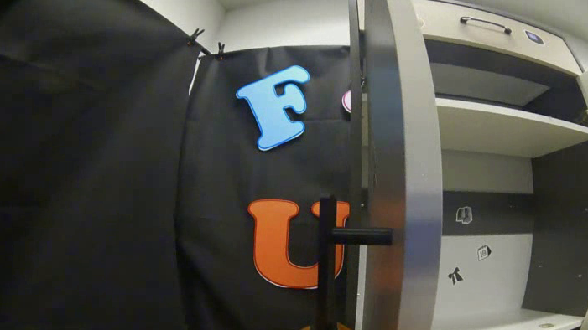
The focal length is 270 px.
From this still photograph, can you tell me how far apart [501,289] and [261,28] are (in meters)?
1.789

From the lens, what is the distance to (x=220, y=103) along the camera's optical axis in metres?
0.832

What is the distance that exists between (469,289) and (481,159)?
35.5 cm

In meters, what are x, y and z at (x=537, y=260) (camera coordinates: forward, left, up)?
(0.399, -0.573, -0.229)

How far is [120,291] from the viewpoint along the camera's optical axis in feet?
1.436

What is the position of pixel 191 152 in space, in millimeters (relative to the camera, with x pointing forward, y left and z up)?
(755, 302, 50)

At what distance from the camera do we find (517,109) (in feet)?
1.592

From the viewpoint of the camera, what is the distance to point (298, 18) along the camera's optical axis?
1.402 metres

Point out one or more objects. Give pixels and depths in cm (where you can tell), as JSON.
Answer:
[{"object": "black cloth wall", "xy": [91, 198]}, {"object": "shoe cabinet", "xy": [494, 132], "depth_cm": 36.4}]

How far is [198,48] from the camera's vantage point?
811 mm

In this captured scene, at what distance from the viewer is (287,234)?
0.713m

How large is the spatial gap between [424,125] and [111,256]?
0.609 meters

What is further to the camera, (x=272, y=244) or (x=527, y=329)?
(x=272, y=244)

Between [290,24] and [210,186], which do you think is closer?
[210,186]

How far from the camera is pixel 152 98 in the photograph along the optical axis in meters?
0.624

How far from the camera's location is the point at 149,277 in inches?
20.89

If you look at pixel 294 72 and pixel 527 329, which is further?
pixel 294 72

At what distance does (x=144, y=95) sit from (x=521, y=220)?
1001mm
